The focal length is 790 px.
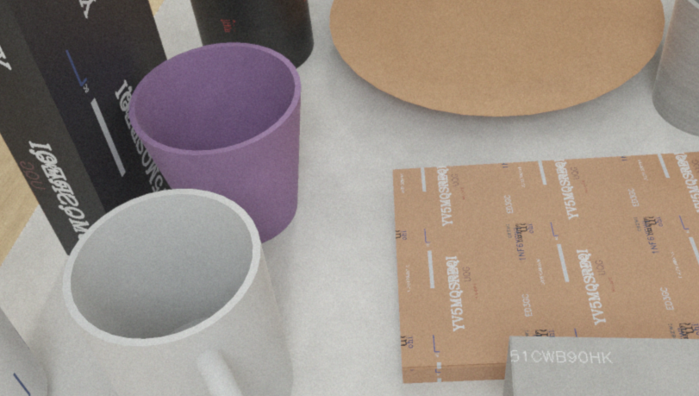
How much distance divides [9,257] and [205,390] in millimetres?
191

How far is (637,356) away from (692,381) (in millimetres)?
20

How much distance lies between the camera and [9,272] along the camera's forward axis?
430 mm

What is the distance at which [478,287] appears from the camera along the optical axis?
38.1 cm

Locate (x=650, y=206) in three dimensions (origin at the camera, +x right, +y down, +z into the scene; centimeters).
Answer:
(15.5, 0.4, 40.6)

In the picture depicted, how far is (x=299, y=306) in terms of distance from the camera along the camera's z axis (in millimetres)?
398

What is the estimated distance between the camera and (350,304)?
39.6 centimetres

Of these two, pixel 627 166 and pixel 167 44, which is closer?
pixel 627 166

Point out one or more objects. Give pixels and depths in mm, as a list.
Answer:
- cup [225, 115]: 440 mm

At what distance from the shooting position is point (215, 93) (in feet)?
1.42

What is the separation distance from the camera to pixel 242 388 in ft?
1.05

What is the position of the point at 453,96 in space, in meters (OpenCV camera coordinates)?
(0.063, -0.062, 0.479)

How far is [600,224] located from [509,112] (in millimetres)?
89

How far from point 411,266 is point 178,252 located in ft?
0.38

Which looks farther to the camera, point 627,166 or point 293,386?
point 627,166

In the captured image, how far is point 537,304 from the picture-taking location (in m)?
0.37

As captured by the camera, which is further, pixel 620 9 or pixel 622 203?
pixel 620 9

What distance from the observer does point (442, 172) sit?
435 mm
